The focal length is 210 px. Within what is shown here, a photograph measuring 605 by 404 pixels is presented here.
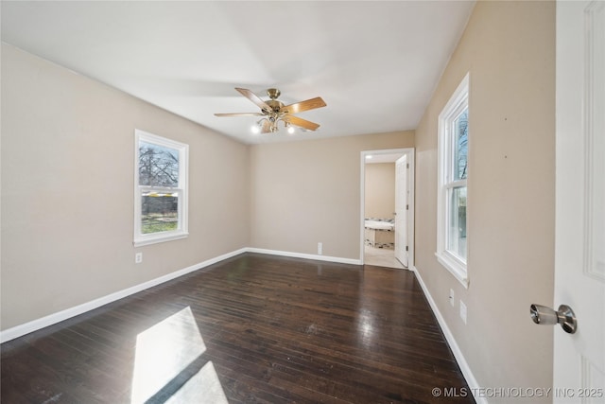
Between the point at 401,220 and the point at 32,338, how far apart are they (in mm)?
4965

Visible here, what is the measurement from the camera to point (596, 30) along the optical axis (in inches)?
18.1

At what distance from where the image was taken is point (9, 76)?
70.6 inches

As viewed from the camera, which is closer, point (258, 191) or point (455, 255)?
point (455, 255)

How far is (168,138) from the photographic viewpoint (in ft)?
10.3

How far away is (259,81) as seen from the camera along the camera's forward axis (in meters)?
2.25

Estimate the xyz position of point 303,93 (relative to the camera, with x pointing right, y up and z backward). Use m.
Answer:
(0.02, 1.27, -2.48)

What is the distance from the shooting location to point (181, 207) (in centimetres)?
347

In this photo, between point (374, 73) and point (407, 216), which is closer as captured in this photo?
point (374, 73)

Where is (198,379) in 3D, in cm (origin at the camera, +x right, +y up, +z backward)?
(-72, -123, -147)

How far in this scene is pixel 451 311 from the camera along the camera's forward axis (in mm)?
1824

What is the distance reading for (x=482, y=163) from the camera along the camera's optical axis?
1.30 m

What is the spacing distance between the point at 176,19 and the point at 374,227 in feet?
17.1

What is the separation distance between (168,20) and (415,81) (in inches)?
89.9

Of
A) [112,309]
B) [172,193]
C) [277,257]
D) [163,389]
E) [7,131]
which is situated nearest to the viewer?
[163,389]

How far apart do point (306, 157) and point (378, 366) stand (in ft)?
11.9

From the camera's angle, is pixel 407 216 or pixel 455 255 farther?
pixel 407 216

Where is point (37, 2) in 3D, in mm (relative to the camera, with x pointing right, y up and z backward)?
(-1757, 1322, -1406)

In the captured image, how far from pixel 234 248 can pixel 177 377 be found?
10.4 ft

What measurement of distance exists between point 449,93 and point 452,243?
1.42m

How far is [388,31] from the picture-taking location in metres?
1.60

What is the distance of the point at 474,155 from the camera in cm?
141

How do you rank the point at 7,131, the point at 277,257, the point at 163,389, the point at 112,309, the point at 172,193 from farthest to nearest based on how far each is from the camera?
the point at 277,257 > the point at 172,193 > the point at 112,309 > the point at 7,131 > the point at 163,389
